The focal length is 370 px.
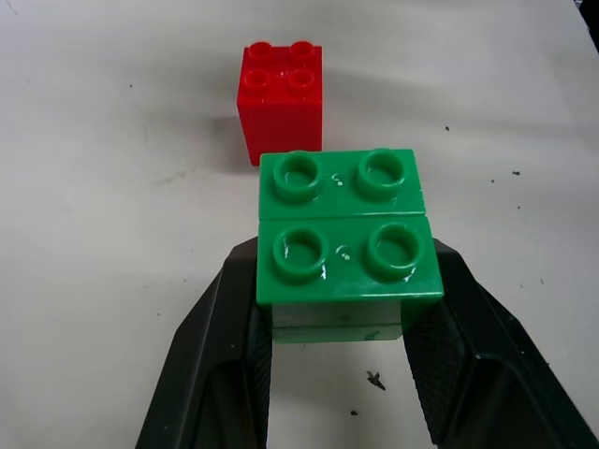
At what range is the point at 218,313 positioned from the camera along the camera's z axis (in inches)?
2.59

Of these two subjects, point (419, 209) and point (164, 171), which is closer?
point (419, 209)

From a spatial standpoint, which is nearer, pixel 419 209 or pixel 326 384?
pixel 419 209

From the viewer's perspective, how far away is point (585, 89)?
6.80 inches

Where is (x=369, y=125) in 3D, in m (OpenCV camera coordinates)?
(0.031, -0.045, 0.164)

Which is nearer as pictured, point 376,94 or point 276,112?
point 276,112

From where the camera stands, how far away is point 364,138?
0.161m

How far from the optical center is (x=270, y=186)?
0.079 metres

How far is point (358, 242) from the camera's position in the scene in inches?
2.81

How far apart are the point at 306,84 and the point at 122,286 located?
0.097m

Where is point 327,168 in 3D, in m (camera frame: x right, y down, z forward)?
(0.006, -0.012, 0.080)

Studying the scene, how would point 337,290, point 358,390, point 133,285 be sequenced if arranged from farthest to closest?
point 133,285 → point 358,390 → point 337,290

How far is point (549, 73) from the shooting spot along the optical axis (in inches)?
7.04

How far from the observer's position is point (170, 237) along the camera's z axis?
5.54 inches

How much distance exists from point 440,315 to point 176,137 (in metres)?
0.139

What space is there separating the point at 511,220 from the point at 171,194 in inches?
5.27

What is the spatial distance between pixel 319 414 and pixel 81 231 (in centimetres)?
11.1

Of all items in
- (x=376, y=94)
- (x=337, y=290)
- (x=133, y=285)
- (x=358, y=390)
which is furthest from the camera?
(x=376, y=94)

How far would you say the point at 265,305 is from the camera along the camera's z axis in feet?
0.222

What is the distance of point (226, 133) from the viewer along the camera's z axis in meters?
0.165

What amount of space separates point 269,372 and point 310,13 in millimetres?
195

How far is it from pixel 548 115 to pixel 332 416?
0.160 metres

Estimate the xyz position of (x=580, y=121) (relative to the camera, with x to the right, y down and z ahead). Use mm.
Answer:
(126, -47, 163)
